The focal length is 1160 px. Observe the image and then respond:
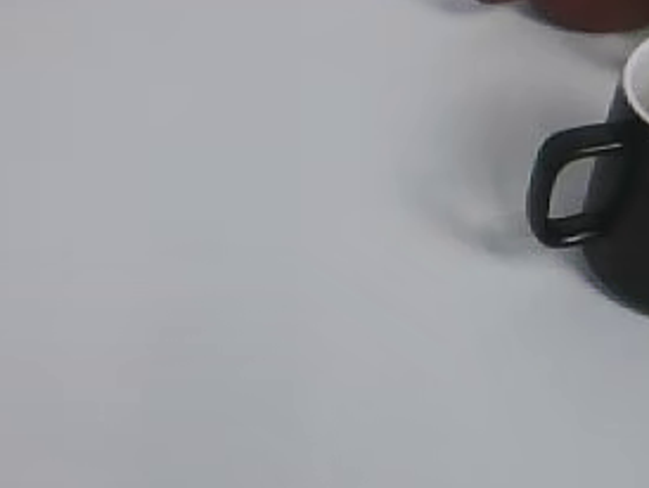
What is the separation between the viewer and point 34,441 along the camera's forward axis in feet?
1.418

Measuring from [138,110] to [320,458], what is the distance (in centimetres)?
23.2

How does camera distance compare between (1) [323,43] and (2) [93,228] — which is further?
(1) [323,43]

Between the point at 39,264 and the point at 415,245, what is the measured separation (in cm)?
16.3

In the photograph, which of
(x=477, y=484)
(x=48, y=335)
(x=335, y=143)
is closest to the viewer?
(x=477, y=484)

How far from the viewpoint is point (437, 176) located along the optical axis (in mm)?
537

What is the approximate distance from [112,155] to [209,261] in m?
0.090

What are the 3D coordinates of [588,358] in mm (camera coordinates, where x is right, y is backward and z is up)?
(103, -456, -45)

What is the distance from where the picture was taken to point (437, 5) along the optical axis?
25.11 inches

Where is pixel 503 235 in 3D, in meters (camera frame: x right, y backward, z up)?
(0.078, -0.508, 0.003)

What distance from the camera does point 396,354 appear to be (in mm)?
459

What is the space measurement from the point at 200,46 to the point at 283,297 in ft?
0.620

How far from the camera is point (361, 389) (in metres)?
0.447

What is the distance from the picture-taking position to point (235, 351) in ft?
1.516

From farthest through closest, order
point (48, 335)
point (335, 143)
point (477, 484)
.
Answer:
point (335, 143) > point (48, 335) > point (477, 484)

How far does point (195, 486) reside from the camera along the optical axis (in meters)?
0.416

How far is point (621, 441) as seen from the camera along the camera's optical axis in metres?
0.426

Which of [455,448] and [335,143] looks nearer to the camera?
[455,448]

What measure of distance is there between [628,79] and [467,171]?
105mm

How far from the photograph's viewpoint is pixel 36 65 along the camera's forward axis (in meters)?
0.608

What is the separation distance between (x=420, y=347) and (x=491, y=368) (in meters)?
0.029

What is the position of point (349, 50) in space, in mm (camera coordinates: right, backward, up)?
(13, -611, 100)

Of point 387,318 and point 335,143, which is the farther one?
point 335,143
